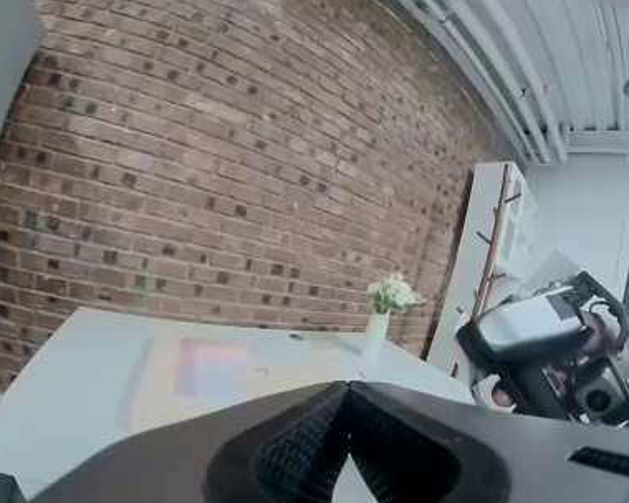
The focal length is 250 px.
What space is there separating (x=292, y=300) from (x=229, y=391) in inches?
20.52

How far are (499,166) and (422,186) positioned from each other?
23.78 inches

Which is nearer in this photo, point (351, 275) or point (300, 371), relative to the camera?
point (300, 371)

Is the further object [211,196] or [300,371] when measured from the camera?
[211,196]

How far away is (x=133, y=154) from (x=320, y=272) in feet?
2.585

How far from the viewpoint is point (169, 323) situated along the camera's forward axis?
29.88 inches

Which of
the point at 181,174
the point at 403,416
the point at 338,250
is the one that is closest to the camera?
the point at 403,416

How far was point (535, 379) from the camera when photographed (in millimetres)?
95

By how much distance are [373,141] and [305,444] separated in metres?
1.191

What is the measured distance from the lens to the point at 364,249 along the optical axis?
114.3 centimetres

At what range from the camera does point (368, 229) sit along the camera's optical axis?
1.139m

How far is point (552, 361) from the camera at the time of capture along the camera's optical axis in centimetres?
9.8

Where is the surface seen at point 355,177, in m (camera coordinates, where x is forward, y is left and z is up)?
(1.061, -0.173, 0.325)

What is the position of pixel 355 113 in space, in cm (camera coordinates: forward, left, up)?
(101.3, -16.5, 61.1)

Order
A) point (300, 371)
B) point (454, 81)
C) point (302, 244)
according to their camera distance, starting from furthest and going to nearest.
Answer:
point (454, 81)
point (302, 244)
point (300, 371)

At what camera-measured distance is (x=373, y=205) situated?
1.130 meters

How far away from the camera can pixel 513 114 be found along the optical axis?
155.1 centimetres

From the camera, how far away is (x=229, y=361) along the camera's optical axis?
63.3 cm

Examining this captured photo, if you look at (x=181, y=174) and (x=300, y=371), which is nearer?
(x=300, y=371)

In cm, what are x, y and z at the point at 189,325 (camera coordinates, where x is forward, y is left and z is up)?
(79.2, 42.2, -24.2)

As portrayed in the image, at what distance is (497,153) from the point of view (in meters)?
1.737

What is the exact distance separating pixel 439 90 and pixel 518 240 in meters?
1.168

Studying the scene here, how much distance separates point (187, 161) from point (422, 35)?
1.520 metres
